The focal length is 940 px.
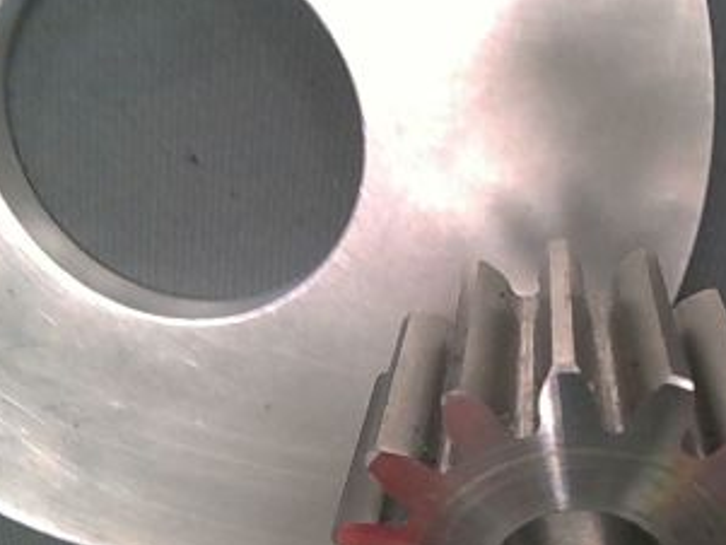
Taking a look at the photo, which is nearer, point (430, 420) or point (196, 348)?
point (430, 420)

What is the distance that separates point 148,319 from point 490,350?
0.069 meters

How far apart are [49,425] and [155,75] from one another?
0.055m

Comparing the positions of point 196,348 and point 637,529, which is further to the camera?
point 196,348

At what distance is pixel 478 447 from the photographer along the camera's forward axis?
2.83 inches

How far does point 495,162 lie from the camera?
0.118 metres

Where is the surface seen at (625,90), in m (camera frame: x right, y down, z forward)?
(0.032, -0.022, 0.112)

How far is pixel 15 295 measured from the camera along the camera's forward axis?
13.7 cm

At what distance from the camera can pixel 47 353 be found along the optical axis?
14.0cm

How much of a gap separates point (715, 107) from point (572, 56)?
0.020 meters

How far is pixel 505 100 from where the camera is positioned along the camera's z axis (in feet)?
0.377

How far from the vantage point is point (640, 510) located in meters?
0.071

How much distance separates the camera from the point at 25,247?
5.28 inches

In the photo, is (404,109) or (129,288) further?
(129,288)

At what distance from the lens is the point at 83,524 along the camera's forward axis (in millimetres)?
150

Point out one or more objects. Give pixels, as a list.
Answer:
- planetary gear (580, 517)

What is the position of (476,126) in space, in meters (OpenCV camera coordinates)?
(0.014, -0.018, 0.117)
